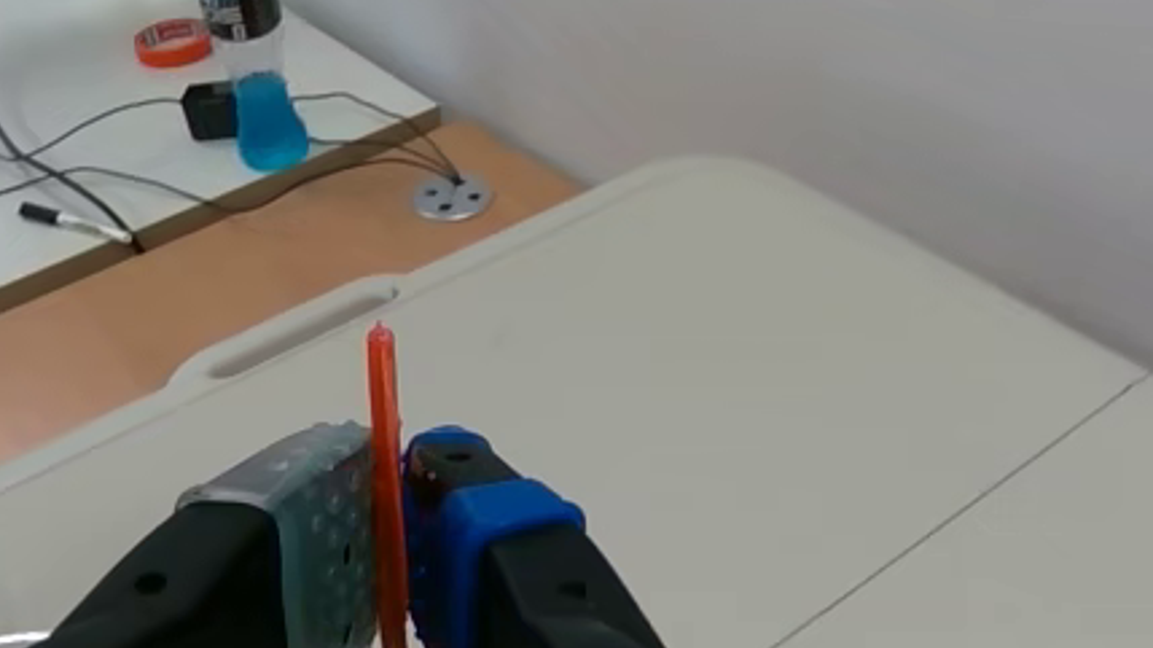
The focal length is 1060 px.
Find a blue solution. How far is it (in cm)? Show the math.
Location: (272, 133)
Edge pixels: (267, 72), (276, 171)
Size in the image = √((276 − 267)² + (171 − 72)²) = 99 px
True size ≈ 9.1 cm
Depth = focal length × true size ÷ size in the image = 1060 × 9.1 ÷ 99 = 97.4 cm
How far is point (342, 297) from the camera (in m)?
0.541
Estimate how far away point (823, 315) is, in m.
0.505
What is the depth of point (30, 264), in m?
0.929
